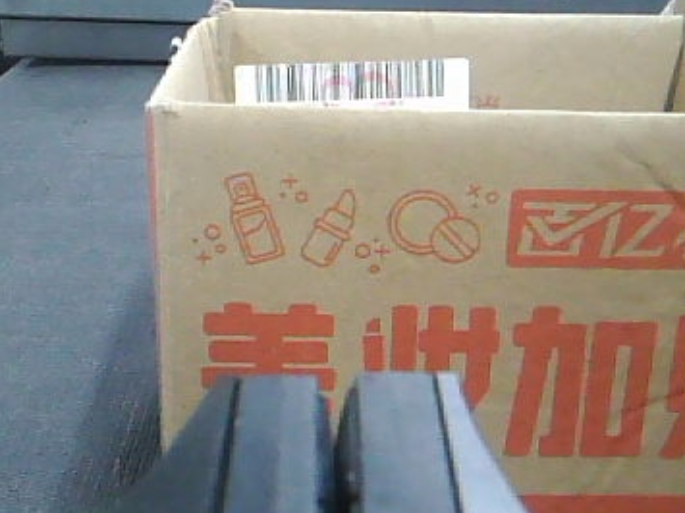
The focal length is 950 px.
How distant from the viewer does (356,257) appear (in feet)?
0.88

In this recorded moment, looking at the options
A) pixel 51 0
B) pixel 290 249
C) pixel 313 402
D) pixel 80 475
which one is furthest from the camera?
pixel 51 0

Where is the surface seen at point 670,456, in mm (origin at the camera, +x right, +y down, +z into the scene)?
(99, 60, 301)

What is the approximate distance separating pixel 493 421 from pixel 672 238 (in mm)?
75

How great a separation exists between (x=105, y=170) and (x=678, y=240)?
0.46 meters

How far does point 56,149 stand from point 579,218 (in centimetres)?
51.0

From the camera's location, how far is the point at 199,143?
0.831 feet

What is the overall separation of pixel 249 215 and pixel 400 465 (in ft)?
0.59

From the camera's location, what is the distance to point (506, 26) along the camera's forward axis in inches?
15.59

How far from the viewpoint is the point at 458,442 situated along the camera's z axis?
0.300ft

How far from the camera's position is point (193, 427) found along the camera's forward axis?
9.5cm

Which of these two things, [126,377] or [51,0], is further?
[51,0]

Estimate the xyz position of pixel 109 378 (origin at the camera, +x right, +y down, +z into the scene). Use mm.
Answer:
(-101, 52, 416)

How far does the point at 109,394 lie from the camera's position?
0.41m

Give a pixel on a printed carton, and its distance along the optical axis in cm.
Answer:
(494, 326), 27.9 cm

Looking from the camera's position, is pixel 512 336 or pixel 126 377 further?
pixel 126 377

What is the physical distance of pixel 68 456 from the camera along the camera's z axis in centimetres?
36.8

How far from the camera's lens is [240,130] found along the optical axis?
0.25 metres
